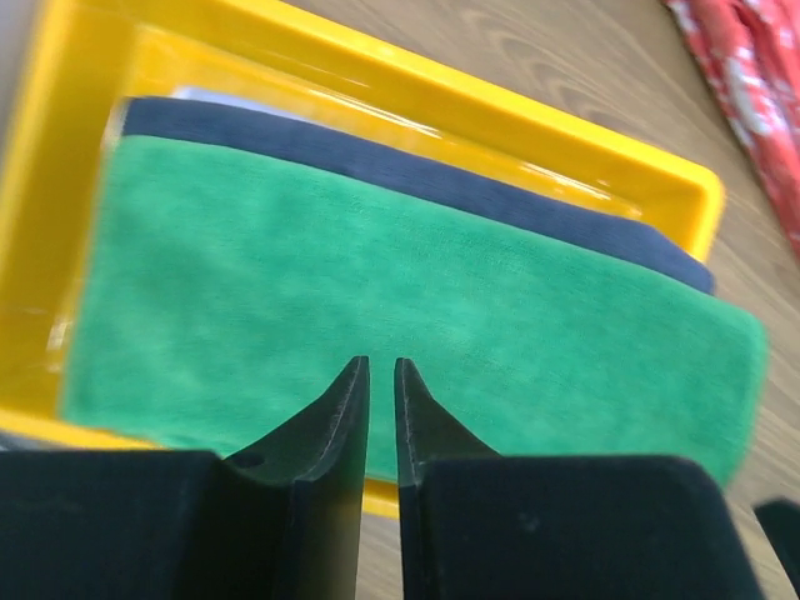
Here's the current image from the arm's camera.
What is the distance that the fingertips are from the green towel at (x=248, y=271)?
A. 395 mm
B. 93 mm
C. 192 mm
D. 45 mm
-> B.
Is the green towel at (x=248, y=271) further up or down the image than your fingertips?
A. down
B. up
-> B.
